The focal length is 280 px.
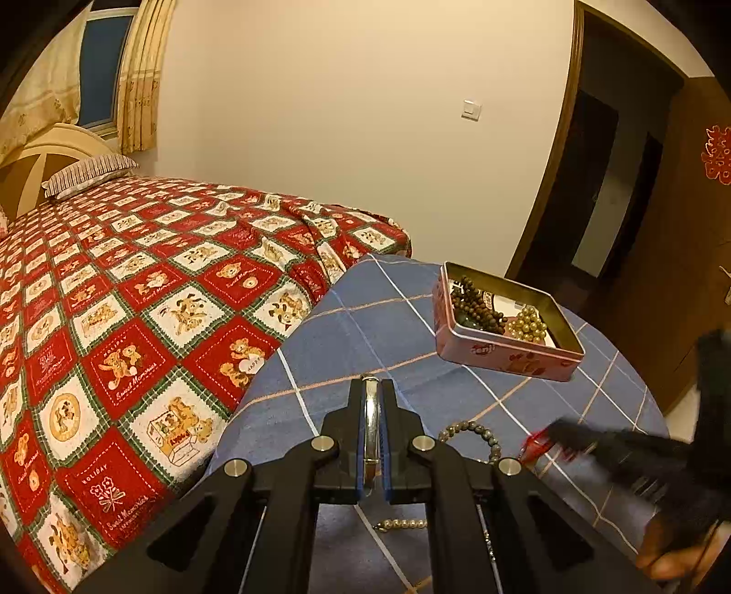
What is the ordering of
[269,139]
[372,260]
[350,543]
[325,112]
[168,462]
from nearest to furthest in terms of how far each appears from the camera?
[350,543], [168,462], [372,260], [325,112], [269,139]

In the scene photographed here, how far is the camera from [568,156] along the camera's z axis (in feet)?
6.37

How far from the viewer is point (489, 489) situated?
62 millimetres

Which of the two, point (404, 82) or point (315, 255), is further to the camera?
point (404, 82)

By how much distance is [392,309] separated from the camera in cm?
34.3

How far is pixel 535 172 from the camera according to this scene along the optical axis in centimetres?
107.5

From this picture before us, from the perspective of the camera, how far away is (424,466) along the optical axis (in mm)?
74

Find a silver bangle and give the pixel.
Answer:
(370, 422)

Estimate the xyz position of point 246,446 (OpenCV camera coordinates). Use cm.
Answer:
(-8.6, 9.3, 17.0)

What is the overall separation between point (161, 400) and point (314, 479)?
20.5cm

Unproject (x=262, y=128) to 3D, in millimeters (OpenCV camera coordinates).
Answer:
(-664, -1169, 1391)

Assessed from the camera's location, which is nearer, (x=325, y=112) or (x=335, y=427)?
(x=335, y=427)

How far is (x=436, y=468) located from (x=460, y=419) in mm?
186

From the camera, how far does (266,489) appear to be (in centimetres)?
6.5

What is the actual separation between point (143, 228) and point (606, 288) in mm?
3708

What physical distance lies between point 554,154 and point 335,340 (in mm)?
1423

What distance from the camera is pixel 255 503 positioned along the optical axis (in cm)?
6.3

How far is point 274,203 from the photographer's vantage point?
59.2cm
